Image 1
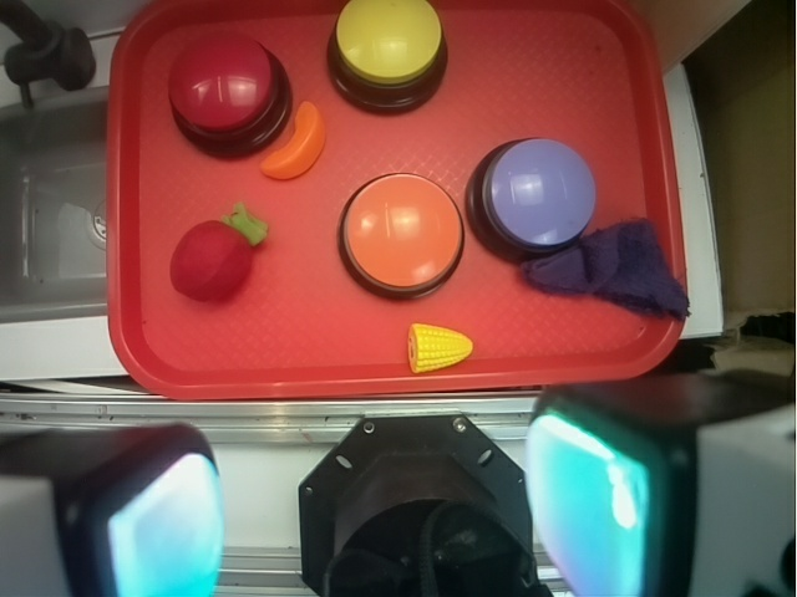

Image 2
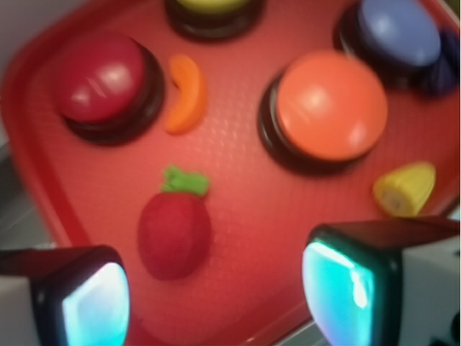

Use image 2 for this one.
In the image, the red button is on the right.
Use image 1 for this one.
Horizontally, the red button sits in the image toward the left.
